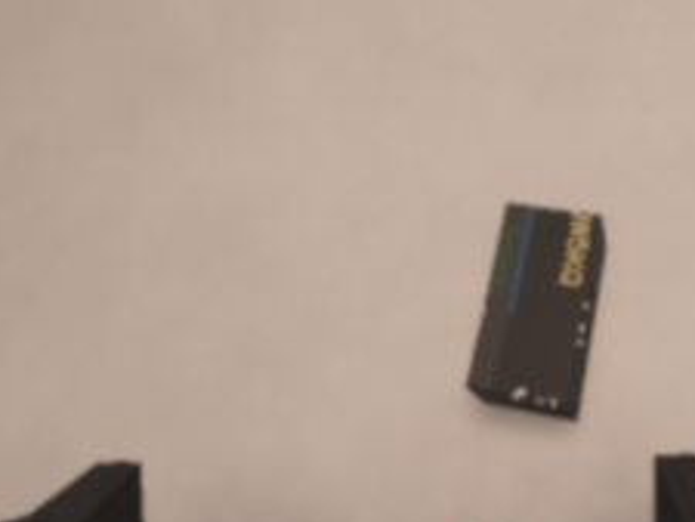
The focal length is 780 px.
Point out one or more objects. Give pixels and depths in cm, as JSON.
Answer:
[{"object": "box", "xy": [539, 310], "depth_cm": 24.5}]

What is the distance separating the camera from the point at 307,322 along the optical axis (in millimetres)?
310

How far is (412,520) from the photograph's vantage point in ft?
0.897

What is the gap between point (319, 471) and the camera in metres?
0.290

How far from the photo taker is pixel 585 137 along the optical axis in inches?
11.58

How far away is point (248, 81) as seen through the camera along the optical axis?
359 mm
